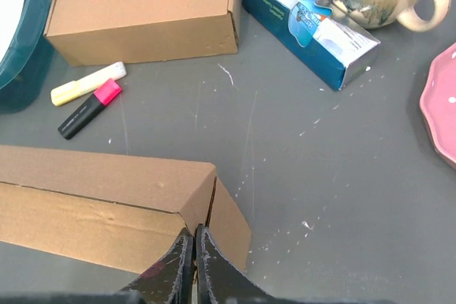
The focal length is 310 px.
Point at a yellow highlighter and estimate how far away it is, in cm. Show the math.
Position in the image: (65, 93)
Opposite edges: (51, 99), (125, 68)
Size in the image = √((125 − 51)² + (99 − 68)²) = 80 px
True size ≈ 11.8 cm
Distance = focal length × true size / size in the image = 310 × 11.8 / 80 = 45.7 cm
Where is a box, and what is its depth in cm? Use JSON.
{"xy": [110, 210], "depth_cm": 18.6}
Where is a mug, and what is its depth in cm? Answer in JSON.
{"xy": [369, 13], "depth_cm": 32.9}
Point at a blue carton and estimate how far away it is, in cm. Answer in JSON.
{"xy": [338, 50], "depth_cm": 32.9}
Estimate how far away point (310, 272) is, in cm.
31.2
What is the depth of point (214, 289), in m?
0.078
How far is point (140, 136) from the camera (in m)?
0.407
